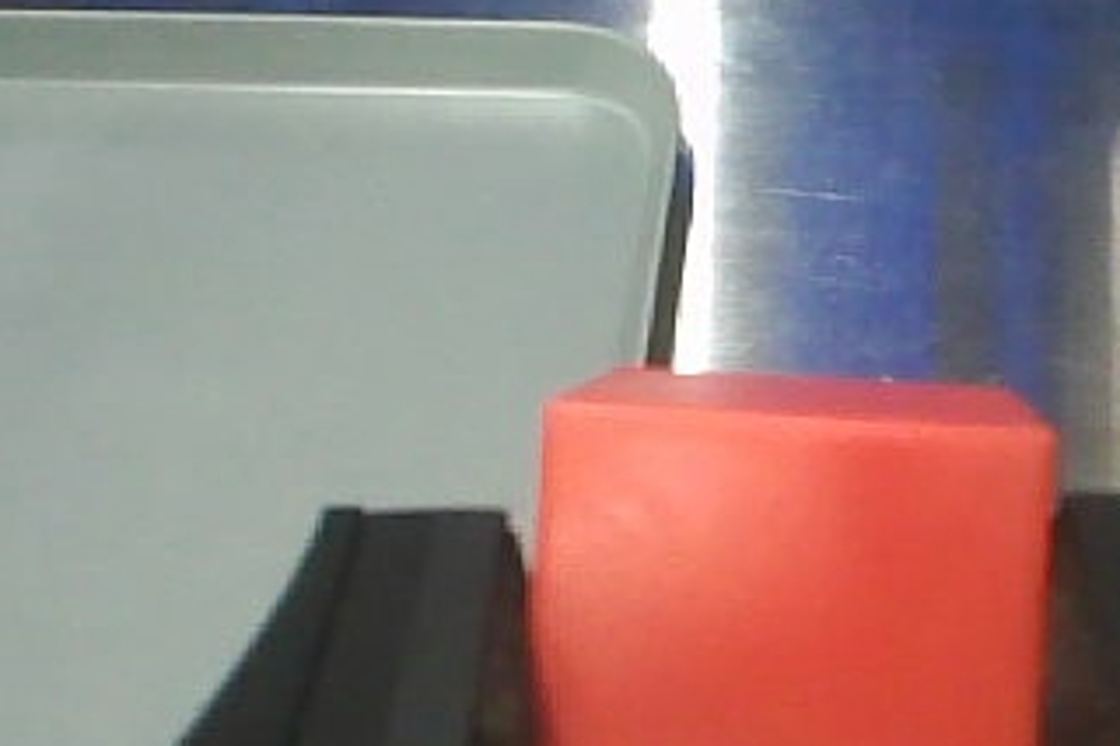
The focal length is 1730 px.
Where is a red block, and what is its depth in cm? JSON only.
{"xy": [792, 565], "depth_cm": 10.5}
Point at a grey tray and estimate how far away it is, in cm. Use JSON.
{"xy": [54, 302], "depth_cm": 39.0}
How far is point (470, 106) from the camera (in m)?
0.435
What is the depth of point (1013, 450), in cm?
10.4
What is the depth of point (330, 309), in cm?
38.6
